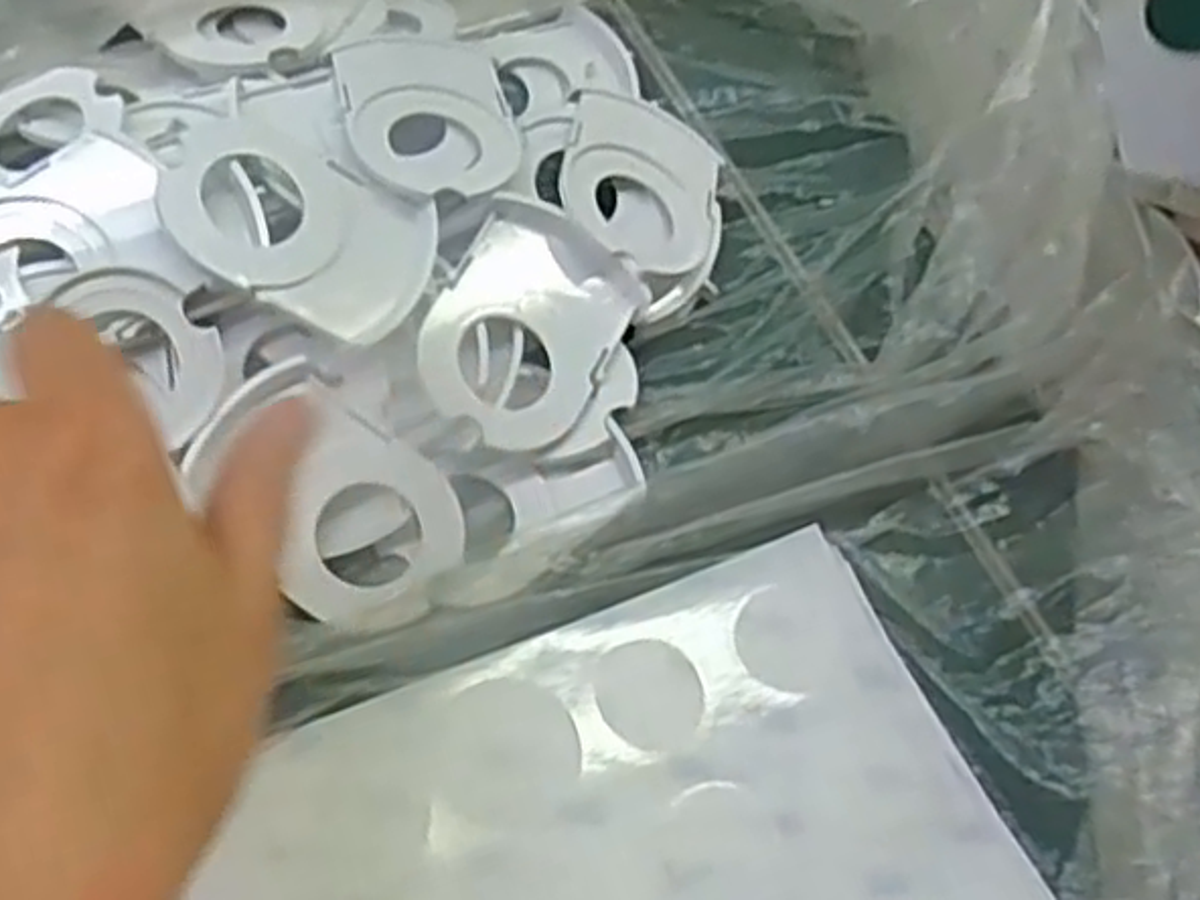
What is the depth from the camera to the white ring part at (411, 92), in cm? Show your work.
Opposite edges: (344, 130), (518, 130)
Physical span across the view ~ 5.6 cm
Span in the image = 518 - 344 = 174 px
Focal length ~ 1200 px
Depth = focal length * physical span / span in the image = 1200 * 5.6 / 174 = 38.6 cm
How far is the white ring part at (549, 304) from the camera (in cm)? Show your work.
Opposite edges: (561, 211), (444, 416)
Physical span across the view ~ 7.1 cm
Span in the image = sqrt((561 - 444)**2 + (416 - 211)**2) = 236 px
Depth = focal length * physical span / span in the image = 1200 * 7.1 / 236 = 36.1 cm
